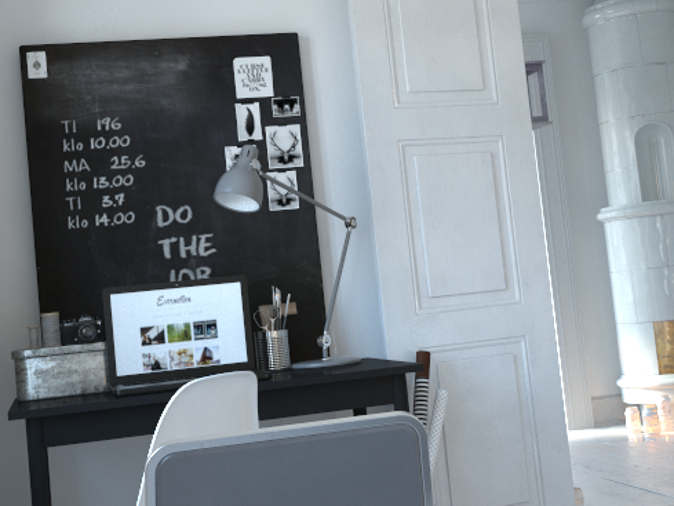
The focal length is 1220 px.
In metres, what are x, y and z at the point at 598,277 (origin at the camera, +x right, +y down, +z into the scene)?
(1.67, 0.16, 7.80)

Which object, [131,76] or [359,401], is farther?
[131,76]

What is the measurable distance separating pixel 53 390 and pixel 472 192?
5.21 ft

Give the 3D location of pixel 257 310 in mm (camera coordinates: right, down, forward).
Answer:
(-271, 195, 4175)

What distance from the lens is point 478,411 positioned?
4.26 m

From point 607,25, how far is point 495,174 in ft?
11.4

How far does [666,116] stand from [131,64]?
13.8ft

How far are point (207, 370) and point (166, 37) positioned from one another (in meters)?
1.20

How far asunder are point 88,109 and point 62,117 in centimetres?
9

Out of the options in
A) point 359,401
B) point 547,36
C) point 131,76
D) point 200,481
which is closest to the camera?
point 200,481

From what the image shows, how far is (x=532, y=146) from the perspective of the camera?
441 cm

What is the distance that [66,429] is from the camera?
3.37m

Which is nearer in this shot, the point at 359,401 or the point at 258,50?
the point at 359,401

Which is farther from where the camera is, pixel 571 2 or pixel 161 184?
pixel 571 2

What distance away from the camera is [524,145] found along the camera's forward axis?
440 centimetres

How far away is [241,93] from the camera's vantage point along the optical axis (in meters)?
4.20

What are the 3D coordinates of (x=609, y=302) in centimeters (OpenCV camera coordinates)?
(174, 31, 780)

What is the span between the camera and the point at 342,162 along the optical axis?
4332 mm

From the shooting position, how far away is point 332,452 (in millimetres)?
1826

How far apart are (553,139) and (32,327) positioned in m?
4.64

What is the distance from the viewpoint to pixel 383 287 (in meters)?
4.16

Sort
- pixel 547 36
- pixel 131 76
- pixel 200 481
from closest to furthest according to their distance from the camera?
1. pixel 200 481
2. pixel 131 76
3. pixel 547 36

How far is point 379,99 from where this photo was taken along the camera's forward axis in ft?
13.8
